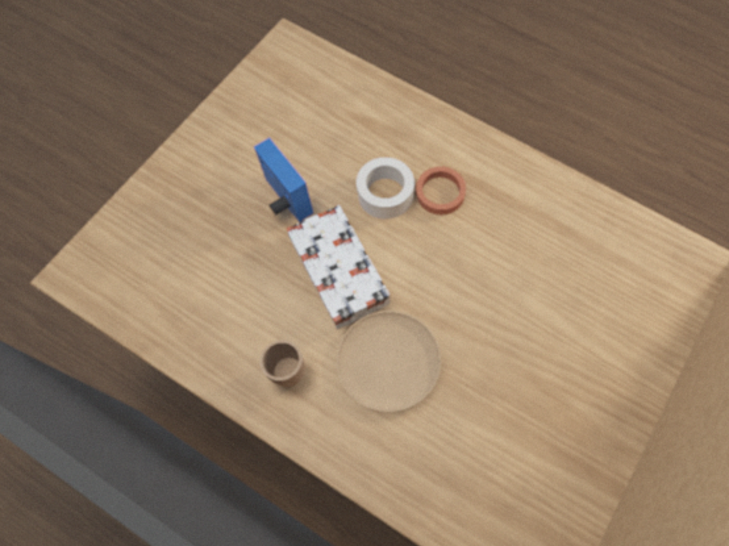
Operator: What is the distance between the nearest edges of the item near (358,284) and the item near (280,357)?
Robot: 0.080 m
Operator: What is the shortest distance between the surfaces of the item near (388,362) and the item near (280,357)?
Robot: 0.055 m
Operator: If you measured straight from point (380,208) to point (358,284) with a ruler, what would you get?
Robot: 0.166 m
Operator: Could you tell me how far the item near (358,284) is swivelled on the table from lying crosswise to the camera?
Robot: 63°
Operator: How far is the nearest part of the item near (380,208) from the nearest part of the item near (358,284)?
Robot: 0.046 m
